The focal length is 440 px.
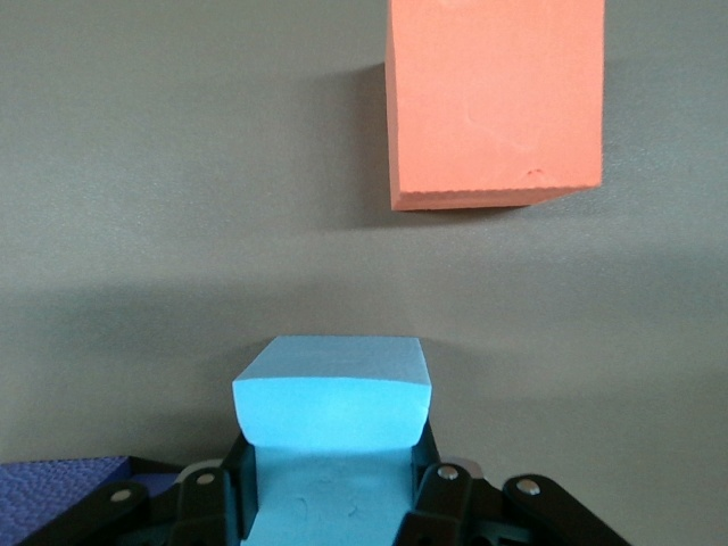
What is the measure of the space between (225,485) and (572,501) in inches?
3.33

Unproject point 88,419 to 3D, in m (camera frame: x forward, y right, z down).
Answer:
(0.194, -0.124, 0.064)

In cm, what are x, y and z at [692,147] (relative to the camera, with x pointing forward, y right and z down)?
(18.2, 13.6, -5.3)

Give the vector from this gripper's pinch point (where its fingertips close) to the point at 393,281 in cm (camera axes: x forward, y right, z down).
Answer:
(2.4, 2.2, -5.7)

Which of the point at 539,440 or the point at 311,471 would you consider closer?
the point at 311,471

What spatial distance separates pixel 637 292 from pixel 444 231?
0.087 metres

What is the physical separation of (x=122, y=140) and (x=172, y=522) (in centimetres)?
15.4

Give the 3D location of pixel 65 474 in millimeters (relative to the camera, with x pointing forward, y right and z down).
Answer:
(181, -125, 83)

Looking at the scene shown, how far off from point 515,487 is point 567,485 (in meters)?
0.108

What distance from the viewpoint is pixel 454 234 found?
18.6 centimetres

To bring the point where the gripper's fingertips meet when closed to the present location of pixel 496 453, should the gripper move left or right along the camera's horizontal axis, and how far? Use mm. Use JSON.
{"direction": "right", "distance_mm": 68}

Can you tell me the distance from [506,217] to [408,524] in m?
0.132

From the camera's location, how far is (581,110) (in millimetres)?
124

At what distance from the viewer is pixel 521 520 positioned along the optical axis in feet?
0.327

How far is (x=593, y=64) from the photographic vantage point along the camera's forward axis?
0.404 ft

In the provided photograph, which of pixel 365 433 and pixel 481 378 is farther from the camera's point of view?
pixel 481 378

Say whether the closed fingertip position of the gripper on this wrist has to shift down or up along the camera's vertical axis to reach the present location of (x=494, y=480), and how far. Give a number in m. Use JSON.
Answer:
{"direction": "down", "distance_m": 0.031}

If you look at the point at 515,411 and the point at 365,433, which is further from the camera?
the point at 515,411

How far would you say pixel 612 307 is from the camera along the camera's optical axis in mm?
187

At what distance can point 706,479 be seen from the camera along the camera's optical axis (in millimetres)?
191

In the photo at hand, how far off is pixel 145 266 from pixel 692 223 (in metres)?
0.234

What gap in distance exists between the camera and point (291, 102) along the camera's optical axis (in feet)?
0.603

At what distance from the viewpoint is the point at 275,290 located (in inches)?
7.42

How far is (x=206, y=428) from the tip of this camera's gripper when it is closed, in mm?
67

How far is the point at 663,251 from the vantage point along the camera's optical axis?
18.5 cm
